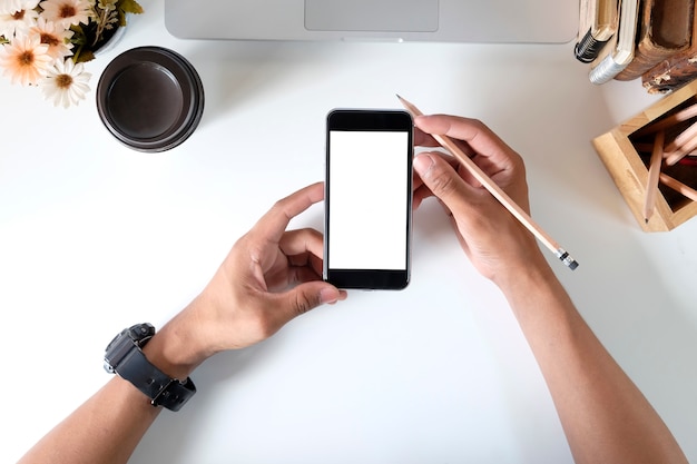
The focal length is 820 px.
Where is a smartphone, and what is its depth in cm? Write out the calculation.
Pixel: (367, 198)
Endpoints: (367, 287), (370, 111)
Span in pixels = √((370 - 367)² + (287 - 111)²) = 176 px
Physical span ≈ 13.6 cm
Distance from the camera = focal length × physical span / span in pixels = 820 × 13.6 / 176 = 63.4 cm
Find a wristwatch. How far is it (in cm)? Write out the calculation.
Pixel: (144, 369)
Endpoints: (114, 337), (183, 405)
Span in pixels = √((183 - 114)² + (405 - 337)²) = 97 px
Physical span ≈ 7.9 cm
Distance from the camera = focal length × physical span / span in pixels = 820 × 7.9 / 97 = 66.8 cm
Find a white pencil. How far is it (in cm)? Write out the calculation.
Pixel: (499, 193)
Endpoints: (399, 97), (575, 268)
Span in pixels = √((575 - 399)² + (268 - 97)²) = 245 px
Physical span ≈ 18.7 cm
Distance from the camera = focal length × physical span / span in pixels = 820 × 18.7 / 245 = 62.6 cm
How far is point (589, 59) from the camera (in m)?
0.684
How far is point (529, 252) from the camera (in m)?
0.668
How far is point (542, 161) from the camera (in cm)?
70.1
